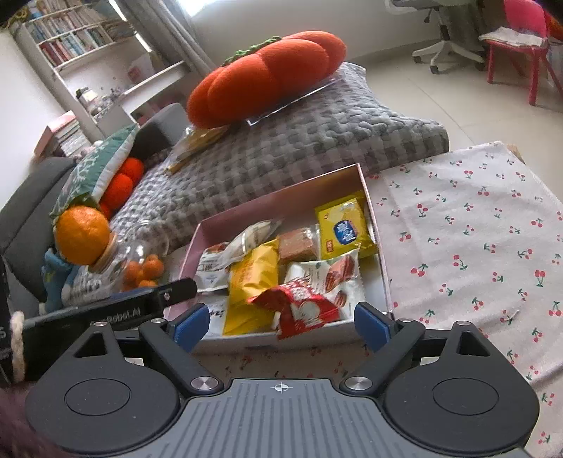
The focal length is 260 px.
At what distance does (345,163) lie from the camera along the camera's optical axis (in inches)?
13.42

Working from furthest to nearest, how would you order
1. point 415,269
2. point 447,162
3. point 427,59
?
1. point 427,59
2. point 447,162
3. point 415,269

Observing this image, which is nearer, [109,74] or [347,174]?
[347,174]

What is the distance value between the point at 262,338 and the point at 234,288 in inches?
2.39

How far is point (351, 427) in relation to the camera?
0.138ft

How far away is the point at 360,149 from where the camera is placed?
12.97 inches

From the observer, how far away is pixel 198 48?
148.7cm

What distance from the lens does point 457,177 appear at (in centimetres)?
25.9

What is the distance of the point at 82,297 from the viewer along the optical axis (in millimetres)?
498

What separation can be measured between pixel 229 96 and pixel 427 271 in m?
0.41

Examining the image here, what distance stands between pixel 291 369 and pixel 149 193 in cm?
62.9

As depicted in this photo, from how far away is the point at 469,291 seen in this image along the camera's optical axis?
0.18 m

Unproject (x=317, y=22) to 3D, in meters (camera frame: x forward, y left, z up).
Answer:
(1.398, -0.259, 1.604)

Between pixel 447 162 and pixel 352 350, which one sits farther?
pixel 447 162

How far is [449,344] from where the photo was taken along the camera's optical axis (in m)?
0.07

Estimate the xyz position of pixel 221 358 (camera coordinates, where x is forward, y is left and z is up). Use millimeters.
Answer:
(271, 68, -129)

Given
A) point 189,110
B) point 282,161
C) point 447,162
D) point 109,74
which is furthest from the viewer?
point 109,74

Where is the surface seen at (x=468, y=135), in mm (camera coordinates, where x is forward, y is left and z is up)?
(719, -679, 391)

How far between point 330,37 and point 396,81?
3.807ft

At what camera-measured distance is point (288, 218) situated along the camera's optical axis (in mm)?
357

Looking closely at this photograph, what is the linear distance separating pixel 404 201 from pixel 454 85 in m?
1.26

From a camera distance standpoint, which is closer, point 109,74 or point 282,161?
point 282,161

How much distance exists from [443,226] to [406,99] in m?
1.16
